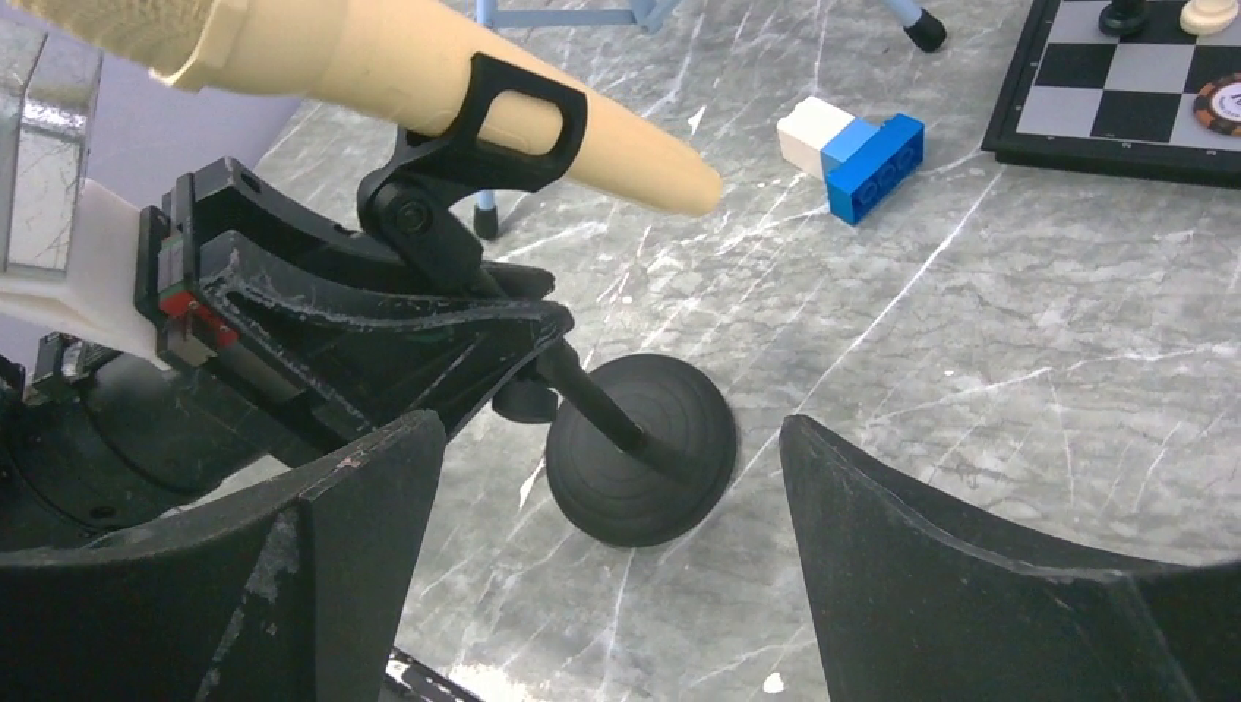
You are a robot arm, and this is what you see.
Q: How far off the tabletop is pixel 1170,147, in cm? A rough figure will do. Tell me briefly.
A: It's 2 cm up.
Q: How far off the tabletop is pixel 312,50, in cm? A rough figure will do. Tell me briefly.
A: It's 28 cm up.
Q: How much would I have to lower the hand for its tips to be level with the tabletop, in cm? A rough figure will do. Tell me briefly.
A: I'd estimate 21 cm.
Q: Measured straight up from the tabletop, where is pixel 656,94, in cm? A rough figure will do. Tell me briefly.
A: It's 0 cm up.
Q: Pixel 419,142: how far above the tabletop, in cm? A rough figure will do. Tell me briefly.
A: It's 24 cm up.
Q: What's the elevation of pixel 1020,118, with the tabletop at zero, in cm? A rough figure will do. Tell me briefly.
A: Its height is 2 cm.
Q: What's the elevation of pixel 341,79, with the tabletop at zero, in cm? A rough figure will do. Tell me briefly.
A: It's 27 cm up.
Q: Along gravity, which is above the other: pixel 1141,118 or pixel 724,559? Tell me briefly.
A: It's pixel 1141,118.
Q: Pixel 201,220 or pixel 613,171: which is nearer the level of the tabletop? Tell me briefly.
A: It's pixel 613,171.
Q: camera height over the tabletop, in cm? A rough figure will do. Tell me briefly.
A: It's 34 cm up.
